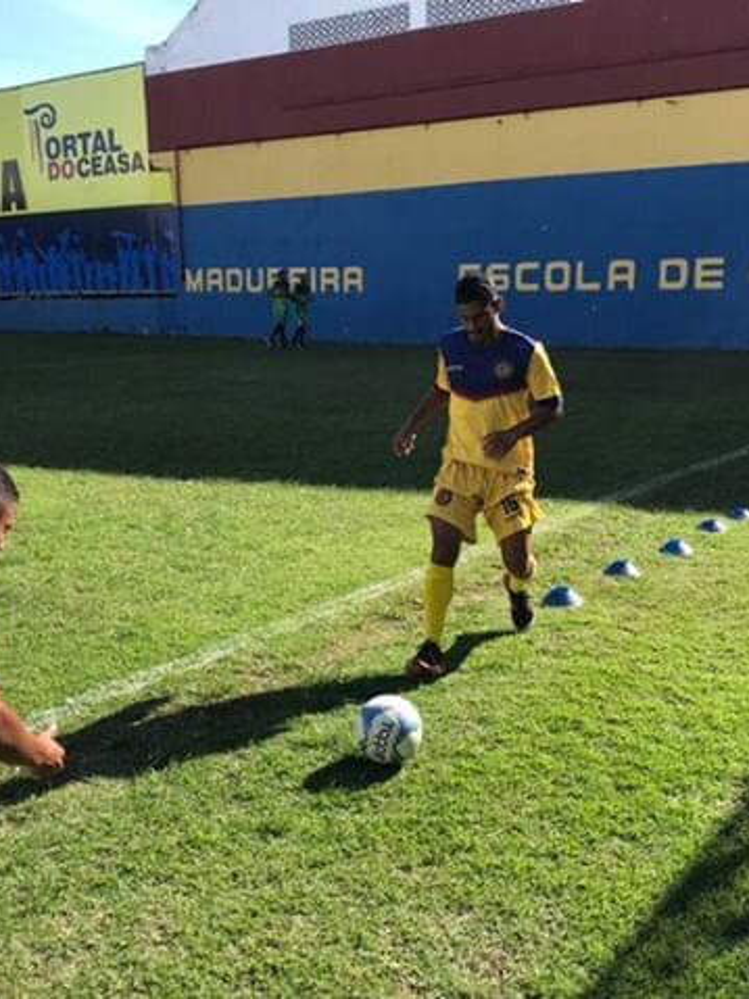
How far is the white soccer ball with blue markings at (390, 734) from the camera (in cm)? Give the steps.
Edges: (390, 694), (390, 765)
Physical size ≈ 25.9 cm
Size in pixels = 765 - 694 = 71 px
Focal length ≈ 1090 px
Depth = focal length * physical size / size in pixels = 1090 * 25.9 / 71 = 397.6 cm
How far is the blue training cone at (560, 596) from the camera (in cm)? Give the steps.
Edges: (542, 599), (583, 601)
Physical size ≈ 21.9 cm
Size in pixels = sqrt((583 - 542)^2 + (601 - 599)^2) = 41 px
Depth = focal length * physical size / size in pixels = 1090 * 21.9 / 41 = 582.2 cm
